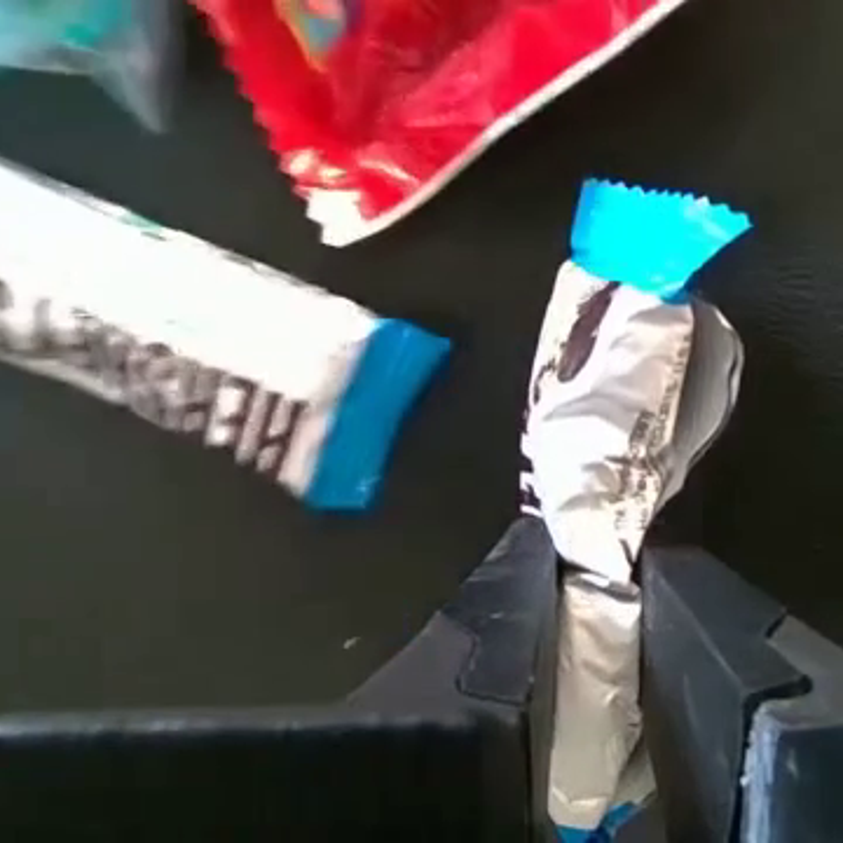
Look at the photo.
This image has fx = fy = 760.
Q: If the photo is cropped starting at the lower edge, would the blue-and-white candy @ x=621, y=401 be removed before the red wrapper?
A: yes
Q: Would pulling the blue crimp to the right bring it closer to the centre of the photo?
A: no
Q: If this picture were rotated 90 degrees counterclockwise, which of the blue crimp or the red wrapper would be further left?
A: the red wrapper
Q: Shove the blue crimp toward the red wrapper: does it go right or left in this picture?
A: left
Q: Suppose the blue-and-white candy @ x=621, y=401 is rotated so it points at the red wrapper. Does it then point right or left in the camera's view?
A: left
